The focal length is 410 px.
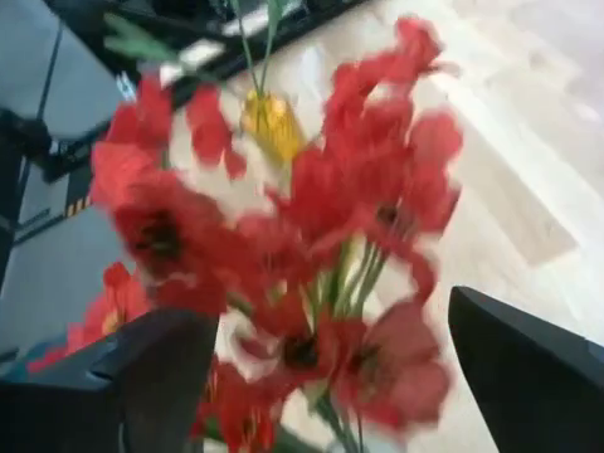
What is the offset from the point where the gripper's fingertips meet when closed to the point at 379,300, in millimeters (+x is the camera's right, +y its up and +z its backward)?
(72, -59, -319)

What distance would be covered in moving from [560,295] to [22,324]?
2.337 metres

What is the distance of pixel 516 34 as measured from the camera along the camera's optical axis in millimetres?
542

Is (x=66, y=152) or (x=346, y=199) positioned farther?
(x=66, y=152)

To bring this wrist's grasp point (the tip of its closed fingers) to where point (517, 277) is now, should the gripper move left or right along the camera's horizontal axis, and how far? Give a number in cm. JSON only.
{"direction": "right", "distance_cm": 19.6}

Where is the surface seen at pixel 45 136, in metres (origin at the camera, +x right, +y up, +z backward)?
(-0.495, 0.174, -0.775)

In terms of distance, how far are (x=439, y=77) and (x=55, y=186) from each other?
2.655 meters

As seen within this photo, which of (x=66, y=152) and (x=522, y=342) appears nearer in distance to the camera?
(x=522, y=342)

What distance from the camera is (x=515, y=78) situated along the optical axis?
0.506m

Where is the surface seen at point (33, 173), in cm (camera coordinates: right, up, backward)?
(-187.2, 37.2, -279.4)

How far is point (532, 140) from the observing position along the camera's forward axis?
17.86 inches

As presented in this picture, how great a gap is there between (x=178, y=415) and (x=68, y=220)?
2574 mm

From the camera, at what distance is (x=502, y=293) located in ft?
1.262

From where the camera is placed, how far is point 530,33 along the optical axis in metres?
0.533

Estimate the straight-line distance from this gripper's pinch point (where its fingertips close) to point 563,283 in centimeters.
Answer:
34.7

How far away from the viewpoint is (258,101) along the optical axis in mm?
533

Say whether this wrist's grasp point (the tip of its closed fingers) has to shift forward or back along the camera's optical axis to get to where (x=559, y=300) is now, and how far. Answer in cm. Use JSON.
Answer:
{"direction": "forward", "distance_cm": 25.4}

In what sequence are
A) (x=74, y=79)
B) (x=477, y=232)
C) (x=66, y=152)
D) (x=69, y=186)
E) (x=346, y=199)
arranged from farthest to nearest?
(x=74, y=79) → (x=69, y=186) → (x=66, y=152) → (x=477, y=232) → (x=346, y=199)

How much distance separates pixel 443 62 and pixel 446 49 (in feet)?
0.085

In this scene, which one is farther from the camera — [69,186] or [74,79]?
[74,79]

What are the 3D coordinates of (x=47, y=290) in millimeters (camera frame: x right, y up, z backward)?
(-1301, -324, -2046)

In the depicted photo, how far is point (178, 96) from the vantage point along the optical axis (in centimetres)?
77.8

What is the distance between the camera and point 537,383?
7.2cm

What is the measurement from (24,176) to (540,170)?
3.247m

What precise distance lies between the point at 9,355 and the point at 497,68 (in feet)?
7.566

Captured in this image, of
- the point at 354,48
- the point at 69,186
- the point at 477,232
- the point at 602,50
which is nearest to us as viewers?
the point at 477,232

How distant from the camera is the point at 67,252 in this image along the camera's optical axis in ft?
7.026
